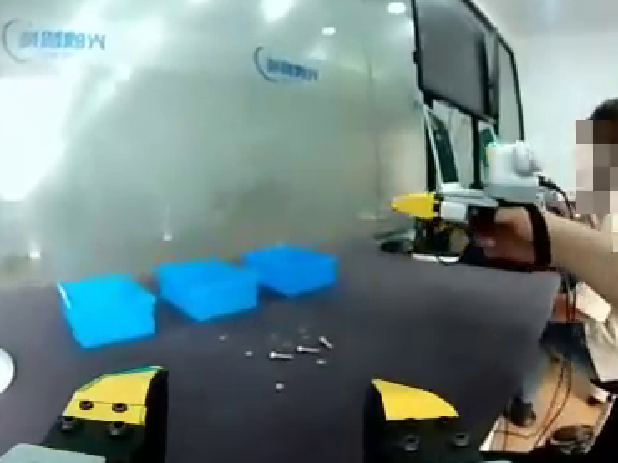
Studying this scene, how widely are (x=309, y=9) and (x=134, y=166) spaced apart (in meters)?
0.75

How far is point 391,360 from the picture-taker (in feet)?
1.26

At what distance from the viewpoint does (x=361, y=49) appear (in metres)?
1.18

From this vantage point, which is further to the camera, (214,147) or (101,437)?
(214,147)

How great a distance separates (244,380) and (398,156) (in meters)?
1.21

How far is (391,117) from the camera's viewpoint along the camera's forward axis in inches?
52.47

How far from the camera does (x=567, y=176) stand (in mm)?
3272

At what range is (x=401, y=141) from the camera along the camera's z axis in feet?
4.56

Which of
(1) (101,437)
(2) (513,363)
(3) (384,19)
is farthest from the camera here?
(3) (384,19)

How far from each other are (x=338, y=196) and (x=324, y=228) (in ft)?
0.38

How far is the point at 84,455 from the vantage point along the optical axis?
0.181 ft

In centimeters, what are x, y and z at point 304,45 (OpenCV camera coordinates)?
(-0.2, -56.5, 98.2)

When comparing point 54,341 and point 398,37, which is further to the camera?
point 398,37

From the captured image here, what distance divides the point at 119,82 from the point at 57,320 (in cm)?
49.8

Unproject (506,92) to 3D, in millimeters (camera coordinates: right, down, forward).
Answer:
(2187, -1482, 3219)

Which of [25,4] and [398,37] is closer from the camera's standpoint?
[25,4]

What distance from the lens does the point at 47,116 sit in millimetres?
536

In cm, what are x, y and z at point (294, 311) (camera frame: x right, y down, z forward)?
(-2.1, 12.7, 55.2)

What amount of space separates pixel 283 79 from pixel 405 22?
87.6cm

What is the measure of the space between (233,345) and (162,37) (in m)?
0.69

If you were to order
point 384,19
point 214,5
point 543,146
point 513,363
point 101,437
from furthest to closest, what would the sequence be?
point 543,146 → point 384,19 → point 214,5 → point 513,363 → point 101,437

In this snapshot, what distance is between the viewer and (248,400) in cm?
31.2

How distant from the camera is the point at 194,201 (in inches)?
31.26
